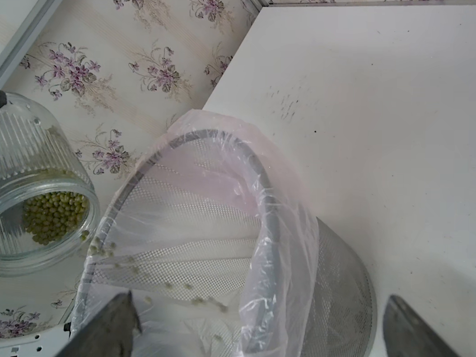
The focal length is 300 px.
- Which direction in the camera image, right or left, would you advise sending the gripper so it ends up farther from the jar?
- Right.
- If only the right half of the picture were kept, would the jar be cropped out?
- Yes.
